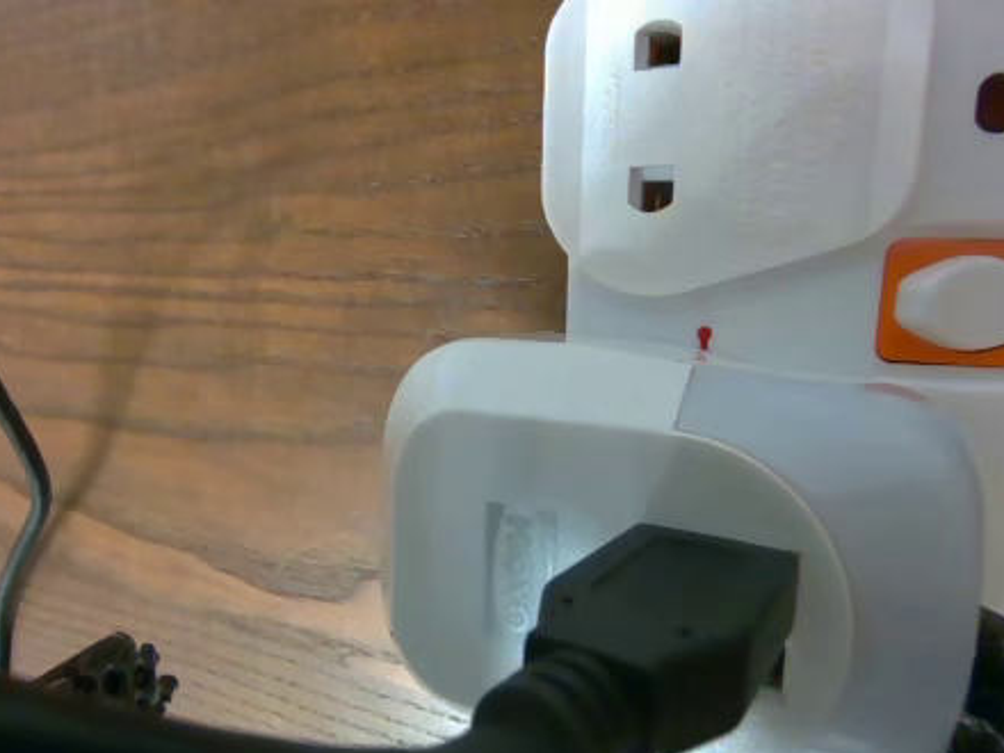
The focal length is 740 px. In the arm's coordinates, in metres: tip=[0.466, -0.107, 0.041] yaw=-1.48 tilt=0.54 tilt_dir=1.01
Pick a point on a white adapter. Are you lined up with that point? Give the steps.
White adapter: pixel (747, 484)
Going straight down, the gripper lands at: (491, 679)
Offset right in the image ≈ 0.031 m
Offset up in the image ≈ 0.030 m
Image right, in the arm's axes = (cos(yaw), sin(yaw)) = (cos(-1.48), sin(-1.48)) = (0.091, -0.996)
Image up, in the arm's axes = (-sin(yaw), cos(yaw)) = (0.996, 0.091)
Move = offset right · image right + offset up · image up = 0.031 · (0.091, -0.996) + 0.030 · (0.996, 0.091) = (0.033, -0.028) m
Target = tip + move = (0.466, -0.107) + (0.033, -0.028) = (0.499, -0.135) m
Distance to move = √(0.033² + (-0.028)²) = 0.043 m
Lined up (within 0.02 m)? 0.043 ≥ 0.02, so no
